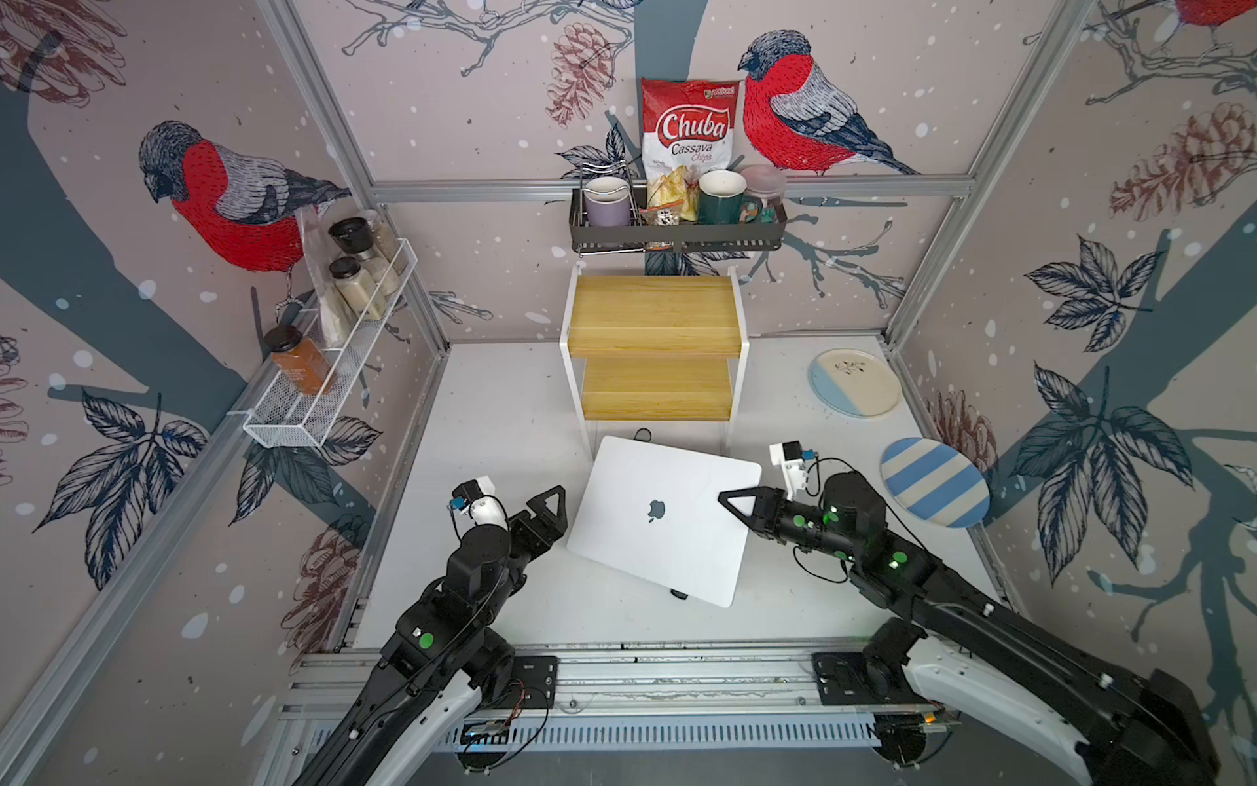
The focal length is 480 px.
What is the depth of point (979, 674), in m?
0.574
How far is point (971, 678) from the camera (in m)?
0.572
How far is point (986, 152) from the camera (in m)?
0.897
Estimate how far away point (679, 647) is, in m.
0.798
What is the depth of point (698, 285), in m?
0.870
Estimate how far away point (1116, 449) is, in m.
0.692
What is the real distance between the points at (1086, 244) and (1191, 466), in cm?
34.0
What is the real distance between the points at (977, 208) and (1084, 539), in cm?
63.6
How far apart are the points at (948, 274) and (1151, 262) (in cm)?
43.7
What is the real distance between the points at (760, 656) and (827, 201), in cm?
89.5
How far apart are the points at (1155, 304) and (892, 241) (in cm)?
52.2
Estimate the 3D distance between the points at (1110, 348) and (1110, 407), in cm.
8.7
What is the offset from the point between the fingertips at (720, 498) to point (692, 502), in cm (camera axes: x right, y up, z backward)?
-3.9, -1.7, -4.1
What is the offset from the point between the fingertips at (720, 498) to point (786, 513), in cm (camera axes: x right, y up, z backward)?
8.0, -0.3, 7.4
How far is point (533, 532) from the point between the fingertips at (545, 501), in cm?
11.0
